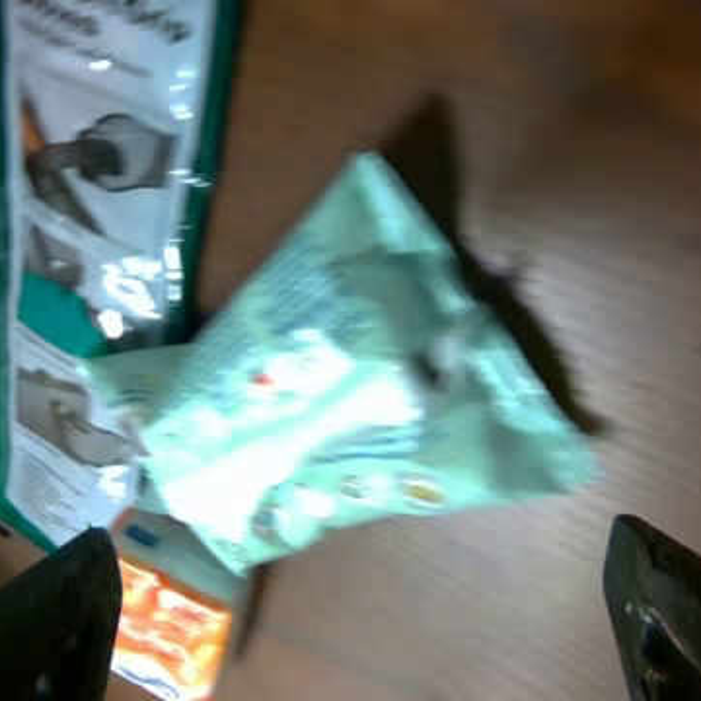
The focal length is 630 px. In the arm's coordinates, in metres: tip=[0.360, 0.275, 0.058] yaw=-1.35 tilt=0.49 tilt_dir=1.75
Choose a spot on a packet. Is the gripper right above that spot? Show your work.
Packet: pixel (353, 407)
Spot straight below the gripper: (449, 445)
Offset right in the image ≈ -0.019 m
Offset up in the image ≈ 0.006 m
Image right, in the arm's axes = (cos(yaw), sin(yaw)) = (cos(-1.35), sin(-1.35)) = (0.219, -0.976)
Image up, in the arm's axes = (-sin(yaw), cos(yaw)) = (0.976, 0.219)
Move = offset right × image right + offset up × image up = -0.019 × (0.219, -0.976) + 0.006 × (0.976, 0.219) = (0.002, 0.020) m
Goal = tip + move = (0.360, 0.275) + (0.002, 0.020) = (0.362, 0.295) m
Length of the move = √(0.002² + 0.020²) = 0.02010 m
Lined up (within 0.02 m)? 0.02010 ≥ 0.02, so no
